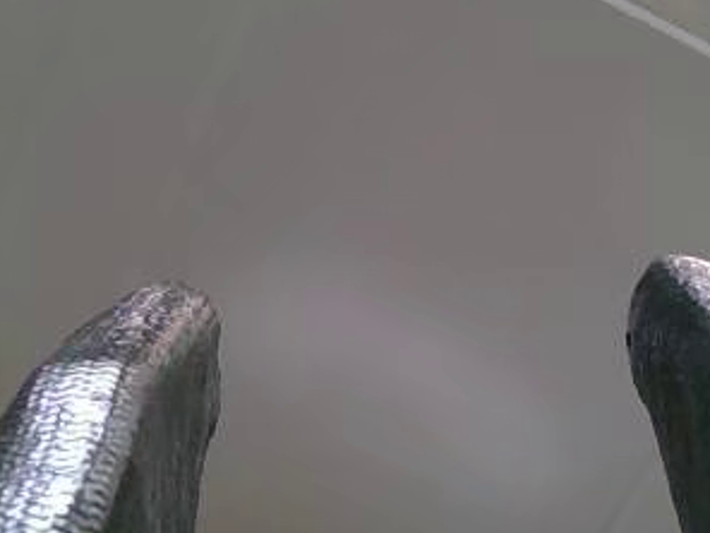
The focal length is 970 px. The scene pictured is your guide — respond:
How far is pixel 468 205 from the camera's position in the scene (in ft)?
0.979

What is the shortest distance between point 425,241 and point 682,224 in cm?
8.8

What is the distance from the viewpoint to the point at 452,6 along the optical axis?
27.2cm

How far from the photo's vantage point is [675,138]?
30.6 centimetres

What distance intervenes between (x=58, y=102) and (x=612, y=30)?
16.1 centimetres

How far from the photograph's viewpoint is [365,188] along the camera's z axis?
0.289m

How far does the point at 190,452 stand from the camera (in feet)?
0.293

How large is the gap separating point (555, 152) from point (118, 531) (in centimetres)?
25.2

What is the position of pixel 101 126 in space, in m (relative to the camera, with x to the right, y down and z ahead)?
(-0.069, -0.039, 0.264)

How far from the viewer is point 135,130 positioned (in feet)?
0.875

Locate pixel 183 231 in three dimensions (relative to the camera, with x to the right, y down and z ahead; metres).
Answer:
(-0.050, -0.010, 0.282)

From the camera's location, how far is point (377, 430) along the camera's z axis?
325 millimetres

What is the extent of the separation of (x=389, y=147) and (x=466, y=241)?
0.133 ft

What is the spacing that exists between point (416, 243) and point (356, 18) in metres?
0.072

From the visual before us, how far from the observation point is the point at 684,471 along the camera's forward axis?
9.2 centimetres

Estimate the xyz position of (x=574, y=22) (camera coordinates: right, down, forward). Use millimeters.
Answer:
(64, -71, 283)

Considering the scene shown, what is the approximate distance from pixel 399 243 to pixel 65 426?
0.234m

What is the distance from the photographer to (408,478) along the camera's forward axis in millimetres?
337
